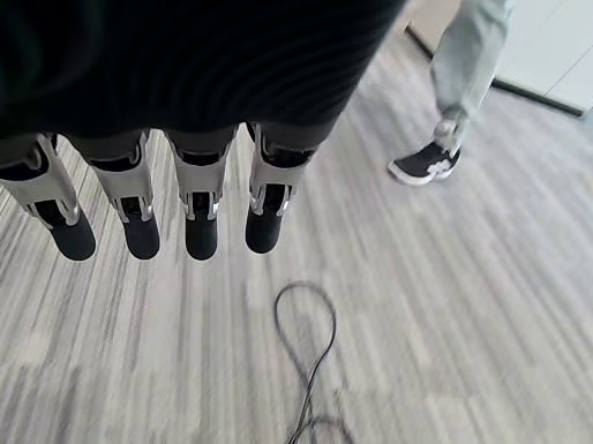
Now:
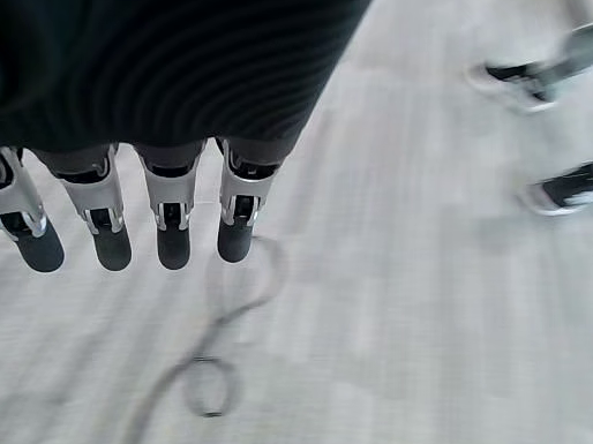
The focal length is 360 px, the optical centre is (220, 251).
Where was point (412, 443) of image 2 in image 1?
[496, 429]
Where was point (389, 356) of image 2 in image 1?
[445, 359]
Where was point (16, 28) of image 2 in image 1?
on the gripper
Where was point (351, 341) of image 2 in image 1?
[414, 356]
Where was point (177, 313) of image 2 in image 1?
[264, 381]
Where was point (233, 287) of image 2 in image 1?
[300, 338]
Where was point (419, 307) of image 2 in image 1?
[443, 308]
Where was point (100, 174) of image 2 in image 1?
on the gripper
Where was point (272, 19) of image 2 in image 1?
on the gripper
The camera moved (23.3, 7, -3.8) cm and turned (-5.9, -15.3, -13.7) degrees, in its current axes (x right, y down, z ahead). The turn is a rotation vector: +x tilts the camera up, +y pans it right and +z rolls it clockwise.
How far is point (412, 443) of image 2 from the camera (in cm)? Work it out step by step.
Same point in image 1: (496, 429)
Lens distortion: small
Corrected for the turn = (496, 429) rotated by (5.9, 15.3, 13.7) degrees = (601, 509)
Disparity in x = 601 - 412 = 189 px
Pixels from centre = 601 - 220 = 381 px
Depth = (focal length * move right - pixels from centre * move ahead) / disparity = (360 * 23.3 - 381 * (-3.8)) / 189 = (8388 - (-1447.8)) / 189 = 9835.8 / 189 = 52.0 cm
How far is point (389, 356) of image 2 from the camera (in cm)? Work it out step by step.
Same point in image 1: (445, 359)
Lens distortion: small
Corrected for the turn = (445, 359) rotated by (5.9, 15.3, 13.7) degrees = (558, 411)
Disparity in x = 558 - 389 = 169 px
Pixels from centre = 558 - 220 = 338 px
Depth = (focal length * move right - pixels from centre * move ahead) / disparity = (360 * 23.3 - 338 * (-3.8)) / 169 = (8388 - (-1284.4)) / 169 = 9672.4 / 169 = 57.2 cm
